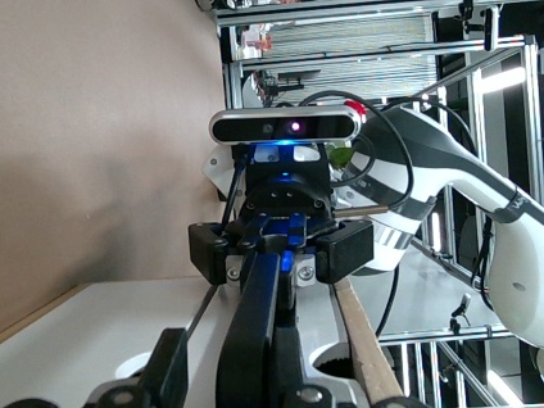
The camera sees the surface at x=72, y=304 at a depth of 14.0 inches.
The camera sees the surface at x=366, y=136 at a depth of 21.1 inches.
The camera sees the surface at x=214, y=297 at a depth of 12.6 inches.
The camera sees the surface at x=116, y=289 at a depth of 15.0 inches.
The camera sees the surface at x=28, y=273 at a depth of 13.2 inches.
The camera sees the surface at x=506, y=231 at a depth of 21.4 inches.
